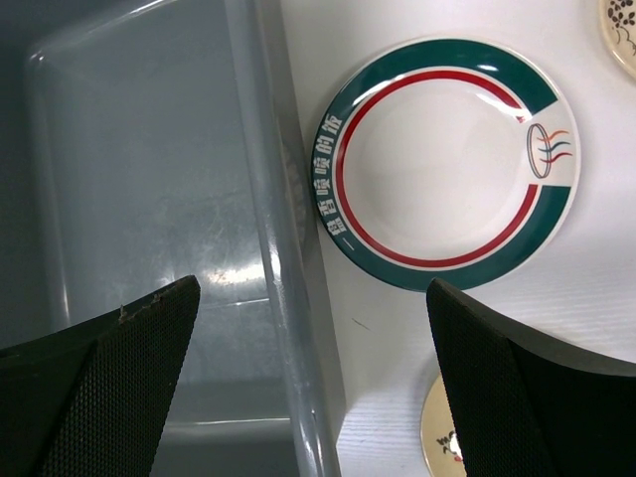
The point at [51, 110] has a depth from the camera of 439 millimetres.
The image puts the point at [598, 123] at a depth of 284 millimetres.
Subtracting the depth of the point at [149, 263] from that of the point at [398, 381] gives -74 millimetres.
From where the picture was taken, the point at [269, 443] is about 336 millimetres away.
